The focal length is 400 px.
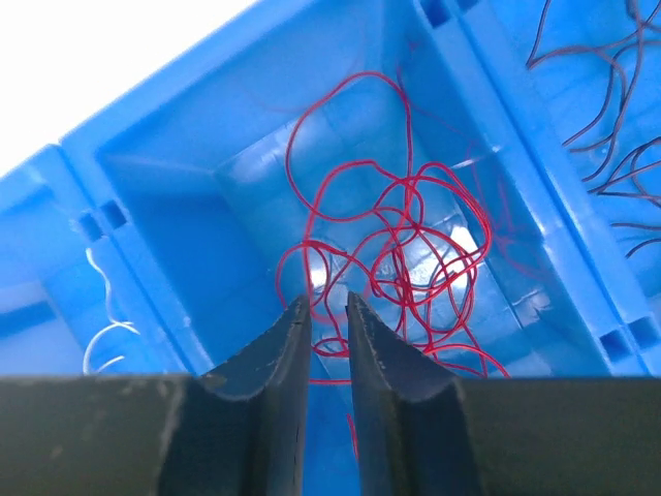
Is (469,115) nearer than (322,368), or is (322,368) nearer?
(469,115)

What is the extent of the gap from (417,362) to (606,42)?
24.5 centimetres

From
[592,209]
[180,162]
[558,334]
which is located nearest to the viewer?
[592,209]

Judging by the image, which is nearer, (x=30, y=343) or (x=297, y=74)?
(x=297, y=74)

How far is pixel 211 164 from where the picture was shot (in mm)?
244

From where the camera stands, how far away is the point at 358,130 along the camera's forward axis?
248mm

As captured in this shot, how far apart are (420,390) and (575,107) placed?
236mm

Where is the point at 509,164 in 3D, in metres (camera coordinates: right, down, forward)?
(0.062, -0.031, 0.140)

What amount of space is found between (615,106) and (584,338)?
155 mm

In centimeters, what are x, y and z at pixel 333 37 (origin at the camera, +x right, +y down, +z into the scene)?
(0.1, -9.3, 17.3)

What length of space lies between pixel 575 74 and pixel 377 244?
0.151m

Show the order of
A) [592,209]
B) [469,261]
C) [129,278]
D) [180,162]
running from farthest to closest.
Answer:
1. [469,261]
2. [180,162]
3. [129,278]
4. [592,209]

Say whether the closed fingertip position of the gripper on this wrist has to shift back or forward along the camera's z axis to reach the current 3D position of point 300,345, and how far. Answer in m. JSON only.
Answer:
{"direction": "back", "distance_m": 0.041}

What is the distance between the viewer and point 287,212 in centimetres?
25.9

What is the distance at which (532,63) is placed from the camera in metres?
0.232

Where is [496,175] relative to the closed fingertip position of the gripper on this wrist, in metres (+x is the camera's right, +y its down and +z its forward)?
(0.064, -0.047, 0.003)

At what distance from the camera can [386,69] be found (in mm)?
223

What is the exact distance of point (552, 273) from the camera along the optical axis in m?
0.148

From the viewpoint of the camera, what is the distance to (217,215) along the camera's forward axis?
23.7 centimetres

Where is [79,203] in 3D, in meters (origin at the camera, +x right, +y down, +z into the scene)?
(-0.100, -0.020, 0.158)

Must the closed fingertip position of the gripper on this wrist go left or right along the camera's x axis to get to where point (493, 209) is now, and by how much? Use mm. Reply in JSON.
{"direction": "right", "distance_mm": 74}

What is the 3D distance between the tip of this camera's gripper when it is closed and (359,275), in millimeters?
111

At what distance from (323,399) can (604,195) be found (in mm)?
214

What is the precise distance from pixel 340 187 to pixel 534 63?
13.3cm

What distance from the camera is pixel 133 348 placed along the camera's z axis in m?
0.281

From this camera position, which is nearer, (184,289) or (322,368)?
(184,289)

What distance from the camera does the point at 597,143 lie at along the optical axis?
0.233 meters
